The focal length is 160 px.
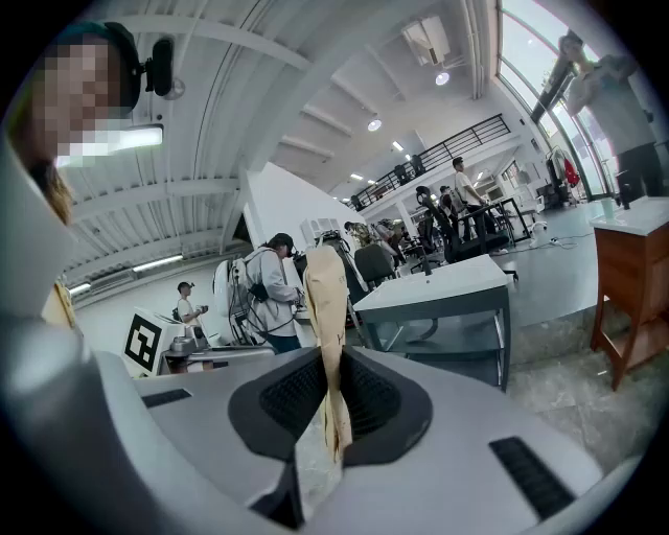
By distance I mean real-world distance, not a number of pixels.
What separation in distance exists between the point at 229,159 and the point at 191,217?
154.8 centimetres

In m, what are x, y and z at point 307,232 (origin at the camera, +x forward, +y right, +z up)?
(3.202, -0.589, 0.753)

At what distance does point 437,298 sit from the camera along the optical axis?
56.0 centimetres

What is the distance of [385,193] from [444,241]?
5.641 metres

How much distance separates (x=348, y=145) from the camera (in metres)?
5.937

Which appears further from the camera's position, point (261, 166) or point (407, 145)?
point (407, 145)

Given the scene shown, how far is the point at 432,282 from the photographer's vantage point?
27.75 inches

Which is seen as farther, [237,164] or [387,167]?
[387,167]

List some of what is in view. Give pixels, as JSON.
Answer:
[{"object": "packet", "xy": [326, 312]}]

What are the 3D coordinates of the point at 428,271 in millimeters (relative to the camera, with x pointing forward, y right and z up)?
(846, 535, -14)

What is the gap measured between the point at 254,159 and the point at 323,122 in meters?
5.084

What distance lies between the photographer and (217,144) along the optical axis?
1324mm

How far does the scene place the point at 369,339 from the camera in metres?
0.889

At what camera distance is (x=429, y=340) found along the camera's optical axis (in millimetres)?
833

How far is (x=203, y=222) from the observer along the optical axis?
103.21 inches

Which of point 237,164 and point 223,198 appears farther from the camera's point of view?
point 223,198

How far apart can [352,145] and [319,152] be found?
1.531 m

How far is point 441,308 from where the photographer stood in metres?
0.557
